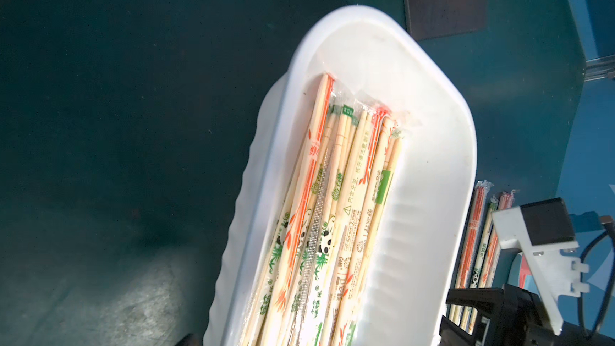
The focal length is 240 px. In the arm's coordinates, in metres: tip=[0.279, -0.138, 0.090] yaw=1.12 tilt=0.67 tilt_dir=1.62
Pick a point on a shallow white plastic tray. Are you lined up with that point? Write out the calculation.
Shallow white plastic tray: pixel (356, 45)
Spot straight below the gripper: (260, 264)
Gap right in the image ≈ 0.040 m
Gap up in the image ≈ 0.114 m
Image right, in the arm's axes = (cos(yaw), sin(yaw)) = (cos(1.12), sin(1.12)) = (0.436, 0.900)
Image up, in the arm's axes = (-sin(yaw), cos(yaw)) = (-0.900, 0.436)
Move = gap right × image right + gap up × image up = 0.040 × (0.436, 0.900) + 0.114 × (-0.900, 0.436) = (-0.085, 0.086) m
Target = tip + move = (0.279, -0.138) + (-0.085, 0.086) = (0.194, -0.052) m
Distance to move = √((-0.085)² + 0.086²) = 0.121 m
Lined up (within 0.02 m)? 0.121 ≥ 0.02, so no
